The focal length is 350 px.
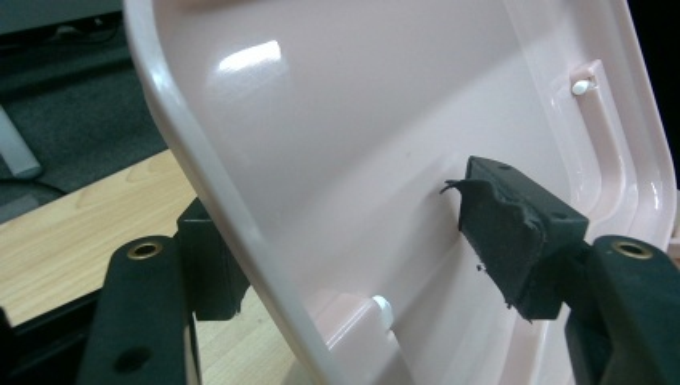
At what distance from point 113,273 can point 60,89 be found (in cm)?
171.1

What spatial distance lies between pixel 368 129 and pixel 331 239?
0.038 meters

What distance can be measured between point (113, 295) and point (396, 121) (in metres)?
0.095

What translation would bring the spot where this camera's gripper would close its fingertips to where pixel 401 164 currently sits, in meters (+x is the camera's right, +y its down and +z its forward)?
(0.017, -0.005, 0.013)

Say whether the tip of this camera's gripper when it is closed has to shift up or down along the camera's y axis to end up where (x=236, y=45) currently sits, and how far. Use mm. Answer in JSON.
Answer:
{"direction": "up", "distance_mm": 33}

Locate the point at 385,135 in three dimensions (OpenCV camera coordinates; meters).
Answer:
(0.015, -0.019, 0.117)

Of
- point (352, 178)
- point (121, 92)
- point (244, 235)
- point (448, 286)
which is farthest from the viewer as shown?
point (121, 92)

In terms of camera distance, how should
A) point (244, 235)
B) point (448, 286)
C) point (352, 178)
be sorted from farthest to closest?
point (448, 286) > point (352, 178) > point (244, 235)

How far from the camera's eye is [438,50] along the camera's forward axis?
0.144m

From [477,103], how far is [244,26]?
0.113 m

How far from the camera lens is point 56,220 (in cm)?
26.6

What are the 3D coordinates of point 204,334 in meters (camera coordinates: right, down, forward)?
(-0.089, 0.093, 0.226)

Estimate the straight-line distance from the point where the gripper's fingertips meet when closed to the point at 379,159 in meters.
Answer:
0.011

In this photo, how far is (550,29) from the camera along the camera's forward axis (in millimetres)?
199

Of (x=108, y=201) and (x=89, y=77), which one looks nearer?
(x=108, y=201)

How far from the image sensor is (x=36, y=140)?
1172mm

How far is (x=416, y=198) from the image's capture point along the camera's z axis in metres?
0.123

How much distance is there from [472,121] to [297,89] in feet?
0.306

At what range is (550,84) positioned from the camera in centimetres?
19.6

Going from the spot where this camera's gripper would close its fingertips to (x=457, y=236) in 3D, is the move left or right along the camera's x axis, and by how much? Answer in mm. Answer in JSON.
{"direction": "right", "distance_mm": 42}

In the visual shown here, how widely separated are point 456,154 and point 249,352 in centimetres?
17.8

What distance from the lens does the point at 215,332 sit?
228mm

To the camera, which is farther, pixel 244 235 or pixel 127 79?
pixel 127 79

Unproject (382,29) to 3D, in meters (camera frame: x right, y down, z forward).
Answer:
(0.015, -0.057, 0.120)

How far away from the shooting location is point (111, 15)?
157.4 cm

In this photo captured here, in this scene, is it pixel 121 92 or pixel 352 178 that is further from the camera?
pixel 121 92

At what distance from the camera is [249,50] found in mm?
90
